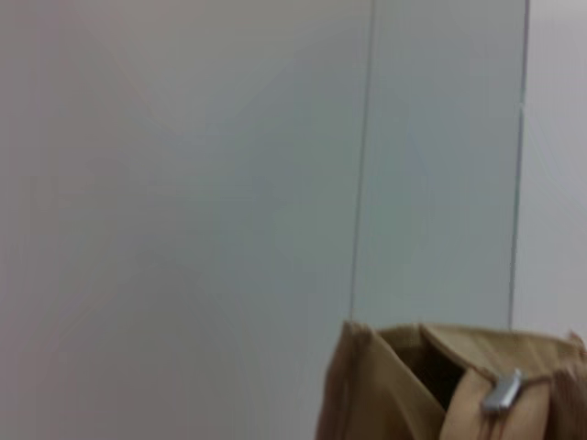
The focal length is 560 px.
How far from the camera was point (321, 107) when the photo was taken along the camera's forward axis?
64.7cm

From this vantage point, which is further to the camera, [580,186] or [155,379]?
[580,186]

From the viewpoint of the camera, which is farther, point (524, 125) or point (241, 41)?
point (524, 125)

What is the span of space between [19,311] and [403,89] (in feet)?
1.704

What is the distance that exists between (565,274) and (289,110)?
497 mm

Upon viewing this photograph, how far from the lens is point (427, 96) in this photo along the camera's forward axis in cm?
75.7

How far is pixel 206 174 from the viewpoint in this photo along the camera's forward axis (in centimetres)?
55.2

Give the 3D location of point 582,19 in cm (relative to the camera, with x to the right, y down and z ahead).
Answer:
(42.6, -29.3, 81.3)

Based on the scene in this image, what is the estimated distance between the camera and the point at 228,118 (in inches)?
22.42

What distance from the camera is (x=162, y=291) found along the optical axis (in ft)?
1.713

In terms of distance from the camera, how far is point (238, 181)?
57.6 centimetres

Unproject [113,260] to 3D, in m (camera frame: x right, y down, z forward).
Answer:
(-0.153, 0.034, 0.494)

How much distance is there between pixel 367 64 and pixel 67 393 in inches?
19.43

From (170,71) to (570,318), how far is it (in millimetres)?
668

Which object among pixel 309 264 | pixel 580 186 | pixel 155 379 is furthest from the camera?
pixel 580 186

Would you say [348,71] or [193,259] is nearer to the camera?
[193,259]

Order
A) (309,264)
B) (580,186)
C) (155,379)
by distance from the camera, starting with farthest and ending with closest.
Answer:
1. (580,186)
2. (309,264)
3. (155,379)

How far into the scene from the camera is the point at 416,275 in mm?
742

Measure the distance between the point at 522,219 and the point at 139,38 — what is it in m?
0.623

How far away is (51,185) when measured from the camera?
0.463m

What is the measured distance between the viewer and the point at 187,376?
53.9 cm

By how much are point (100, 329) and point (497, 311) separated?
599 millimetres

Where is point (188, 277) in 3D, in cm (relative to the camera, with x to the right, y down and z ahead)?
(-9.5, 5.3, 53.9)
